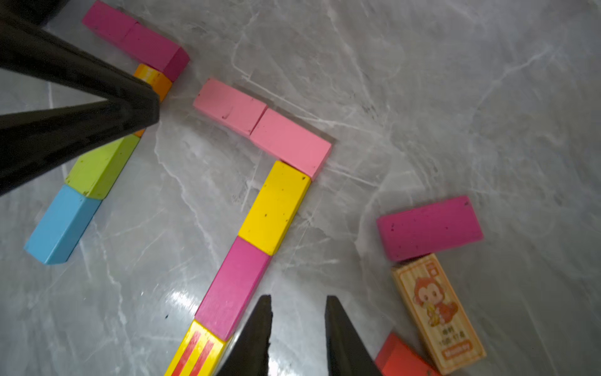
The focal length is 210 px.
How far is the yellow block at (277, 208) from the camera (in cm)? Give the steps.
Physical size ≈ 3.1 cm
Edge pixels: (256, 198), (293, 217)
Size in the image = √((293 − 256)² + (217 − 198)²) = 42 px
Distance = focal length × physical size ÷ size in the image = 210 × 3.1 ÷ 42 = 15.5 cm
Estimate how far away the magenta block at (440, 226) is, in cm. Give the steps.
Physical size ≈ 6.3 cm
Edge pixels: (382, 241), (476, 217)
Size in the image = √((476 − 382)² + (241 − 217)²) = 97 px
Distance = focal length × physical size ÷ size in the image = 210 × 6.3 ÷ 97 = 13.6 cm
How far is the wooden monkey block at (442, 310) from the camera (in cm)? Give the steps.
Physical size ≈ 3.0 cm
Edge pixels: (416, 324), (460, 302)
Size in the image = √((460 − 416)² + (324 − 302)²) = 49 px
Distance = focal length × physical size ÷ size in the image = 210 × 3.0 ÷ 49 = 12.9 cm
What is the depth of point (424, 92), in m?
0.176
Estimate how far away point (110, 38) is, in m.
0.207
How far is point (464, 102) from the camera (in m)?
0.170
